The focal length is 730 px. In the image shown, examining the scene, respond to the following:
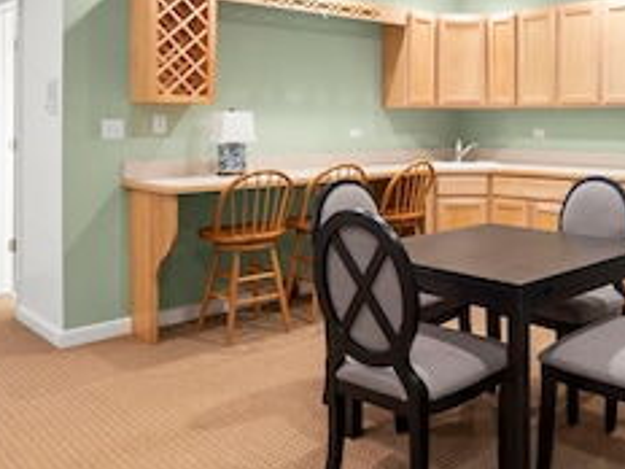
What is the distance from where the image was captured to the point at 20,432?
11.4 ft

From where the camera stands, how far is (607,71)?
15.4ft

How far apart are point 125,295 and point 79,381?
85cm

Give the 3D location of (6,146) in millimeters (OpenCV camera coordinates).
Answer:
(-2110, -690, 5859)

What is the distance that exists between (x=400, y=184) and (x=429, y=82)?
1139mm

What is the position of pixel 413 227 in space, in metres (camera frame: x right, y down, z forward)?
(0.75, -0.06, 5.20)

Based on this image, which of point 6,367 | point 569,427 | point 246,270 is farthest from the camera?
point 246,270

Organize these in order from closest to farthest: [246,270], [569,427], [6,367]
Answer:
[569,427] → [6,367] → [246,270]

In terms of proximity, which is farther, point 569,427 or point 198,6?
point 198,6

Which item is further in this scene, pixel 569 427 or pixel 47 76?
pixel 47 76

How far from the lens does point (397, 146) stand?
6005mm

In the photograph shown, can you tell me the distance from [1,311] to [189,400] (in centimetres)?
234

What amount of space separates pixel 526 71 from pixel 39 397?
3722 mm

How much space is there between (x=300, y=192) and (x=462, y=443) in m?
2.48

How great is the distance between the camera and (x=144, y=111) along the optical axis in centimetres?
475

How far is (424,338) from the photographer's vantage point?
105 inches

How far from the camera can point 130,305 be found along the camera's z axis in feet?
15.8

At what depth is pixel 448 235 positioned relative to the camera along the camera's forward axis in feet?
10.9

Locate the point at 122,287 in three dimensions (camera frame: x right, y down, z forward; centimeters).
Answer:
(-105, 27, 479)

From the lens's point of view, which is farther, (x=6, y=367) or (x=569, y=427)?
(x=6, y=367)

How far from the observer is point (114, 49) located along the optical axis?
180 inches

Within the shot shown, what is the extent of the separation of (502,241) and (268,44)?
2.75m

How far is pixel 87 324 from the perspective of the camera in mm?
4682
